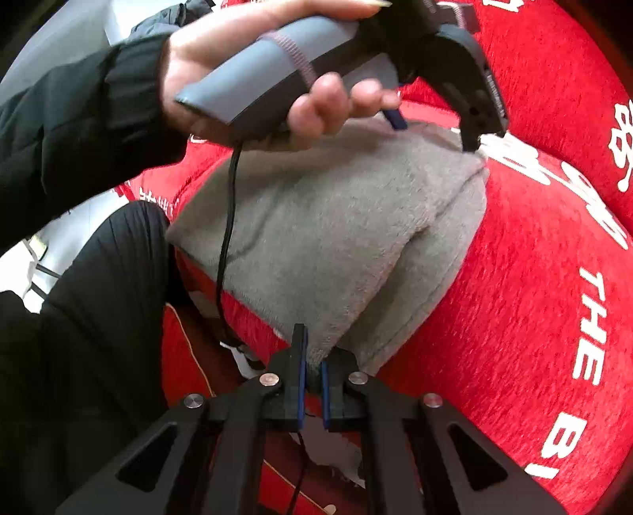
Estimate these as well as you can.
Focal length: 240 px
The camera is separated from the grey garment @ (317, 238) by 12.9cm.
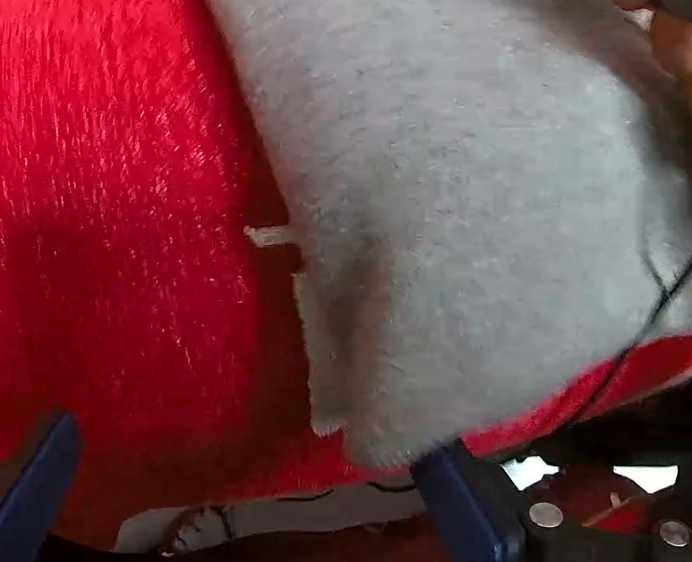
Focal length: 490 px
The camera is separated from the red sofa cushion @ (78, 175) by 13.0cm.
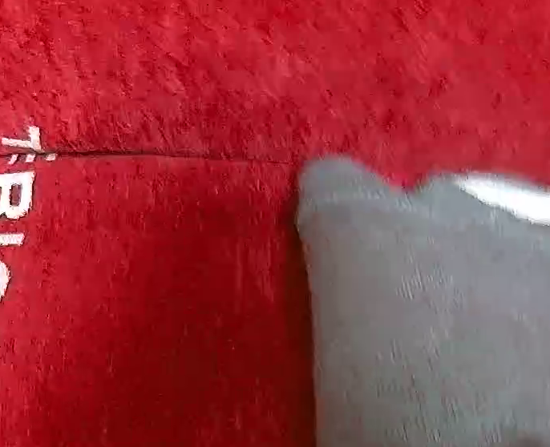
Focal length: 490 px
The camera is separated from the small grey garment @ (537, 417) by 12.2cm.
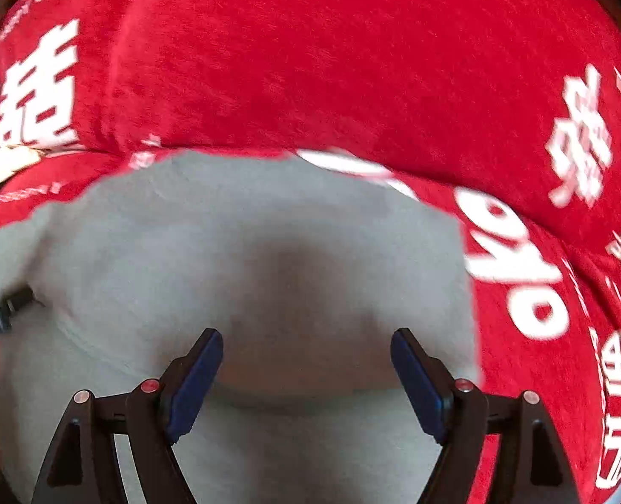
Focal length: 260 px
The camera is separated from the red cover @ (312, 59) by 19.5cm.
